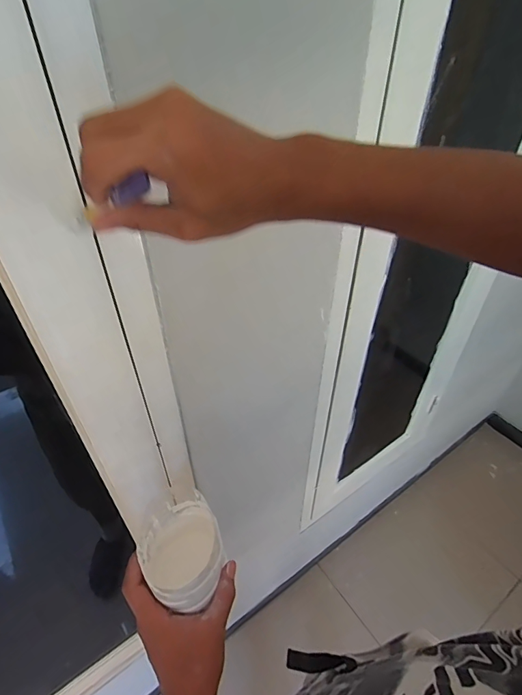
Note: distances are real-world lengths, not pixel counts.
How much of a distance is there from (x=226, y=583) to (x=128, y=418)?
239 millimetres

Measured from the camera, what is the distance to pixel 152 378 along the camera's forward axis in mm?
513

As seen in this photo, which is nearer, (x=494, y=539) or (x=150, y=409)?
(x=150, y=409)

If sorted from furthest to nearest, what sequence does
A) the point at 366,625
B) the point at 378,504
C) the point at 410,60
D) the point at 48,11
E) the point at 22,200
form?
the point at 378,504, the point at 366,625, the point at 410,60, the point at 22,200, the point at 48,11

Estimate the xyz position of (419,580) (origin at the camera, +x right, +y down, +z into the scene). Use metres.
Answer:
(0.645, 0.947, 1.599)

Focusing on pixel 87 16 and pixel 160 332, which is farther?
pixel 160 332

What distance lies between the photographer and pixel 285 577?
1589mm

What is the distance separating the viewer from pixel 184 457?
2.163 feet

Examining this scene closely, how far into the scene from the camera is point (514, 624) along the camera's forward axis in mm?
1488

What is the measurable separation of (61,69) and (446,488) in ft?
6.39

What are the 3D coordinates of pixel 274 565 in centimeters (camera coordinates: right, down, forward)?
(5.4, 88.1, 158.9)

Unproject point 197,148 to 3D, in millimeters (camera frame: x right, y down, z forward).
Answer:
(-35, -109, 216)

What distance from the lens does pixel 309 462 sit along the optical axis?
100.5cm

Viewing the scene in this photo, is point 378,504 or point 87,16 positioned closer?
point 87,16

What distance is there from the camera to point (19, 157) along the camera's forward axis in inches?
11.74

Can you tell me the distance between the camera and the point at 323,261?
629 mm

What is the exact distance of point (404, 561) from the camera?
1632 mm

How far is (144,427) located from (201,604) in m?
0.24

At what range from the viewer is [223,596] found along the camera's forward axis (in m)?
0.40

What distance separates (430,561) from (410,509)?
0.677 feet

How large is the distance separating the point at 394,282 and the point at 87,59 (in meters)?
0.61

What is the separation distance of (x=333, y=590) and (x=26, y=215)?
66.67 inches

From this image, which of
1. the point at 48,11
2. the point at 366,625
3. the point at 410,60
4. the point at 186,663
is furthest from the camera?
the point at 366,625
